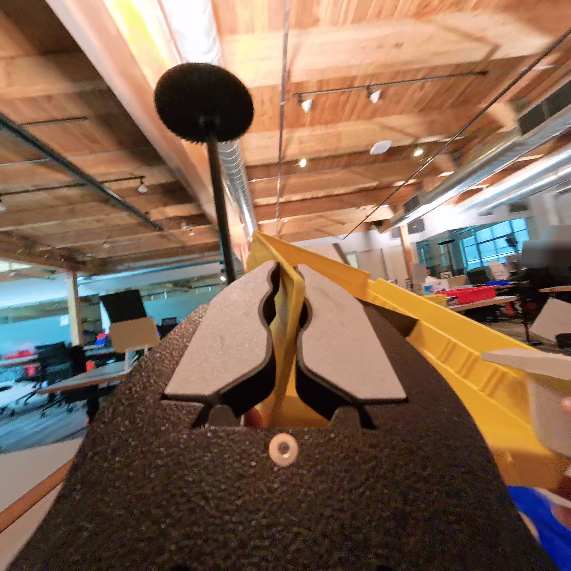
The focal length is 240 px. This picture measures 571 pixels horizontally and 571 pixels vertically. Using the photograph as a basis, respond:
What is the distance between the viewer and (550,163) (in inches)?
183.63

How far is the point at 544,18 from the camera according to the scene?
2.283 m

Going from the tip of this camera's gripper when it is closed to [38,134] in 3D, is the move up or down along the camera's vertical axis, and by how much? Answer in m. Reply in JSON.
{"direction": "up", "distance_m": 1.762}

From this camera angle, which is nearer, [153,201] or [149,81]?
[149,81]

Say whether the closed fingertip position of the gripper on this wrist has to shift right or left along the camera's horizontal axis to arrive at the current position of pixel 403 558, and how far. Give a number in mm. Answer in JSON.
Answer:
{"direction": "right", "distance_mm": 19}

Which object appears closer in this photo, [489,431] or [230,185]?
[489,431]

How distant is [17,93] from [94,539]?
3505 mm

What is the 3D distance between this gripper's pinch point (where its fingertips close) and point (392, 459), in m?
0.108

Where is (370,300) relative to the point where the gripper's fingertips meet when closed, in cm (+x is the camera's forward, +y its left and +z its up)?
(22.3, -13.1, -3.4)

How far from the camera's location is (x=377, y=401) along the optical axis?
0.062 meters

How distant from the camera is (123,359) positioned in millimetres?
3789

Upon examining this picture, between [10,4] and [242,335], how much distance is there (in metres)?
3.257

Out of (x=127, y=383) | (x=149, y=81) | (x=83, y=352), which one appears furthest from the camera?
(x=83, y=352)

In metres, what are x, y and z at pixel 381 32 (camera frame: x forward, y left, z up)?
(2.209, -0.881, 2.332)

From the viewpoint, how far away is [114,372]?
1.829 metres

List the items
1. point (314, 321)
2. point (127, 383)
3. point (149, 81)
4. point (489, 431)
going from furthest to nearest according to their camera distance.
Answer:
point (149, 81) → point (489, 431) → point (314, 321) → point (127, 383)

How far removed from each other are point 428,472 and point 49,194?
574.2 centimetres

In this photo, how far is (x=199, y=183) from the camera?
3231 millimetres

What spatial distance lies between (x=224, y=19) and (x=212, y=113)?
5.944 feet

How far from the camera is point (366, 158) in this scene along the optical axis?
4.510m

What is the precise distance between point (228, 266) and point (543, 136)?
4.483 meters

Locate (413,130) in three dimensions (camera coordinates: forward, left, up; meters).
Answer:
(3.496, -1.868, 2.268)

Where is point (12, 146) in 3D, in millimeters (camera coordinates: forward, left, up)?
(2921, 3327, 1692)

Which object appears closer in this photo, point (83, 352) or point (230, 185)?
point (230, 185)

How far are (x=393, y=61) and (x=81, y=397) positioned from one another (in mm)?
3844

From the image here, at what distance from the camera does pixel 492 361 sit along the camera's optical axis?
189 millimetres

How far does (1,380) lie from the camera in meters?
4.177
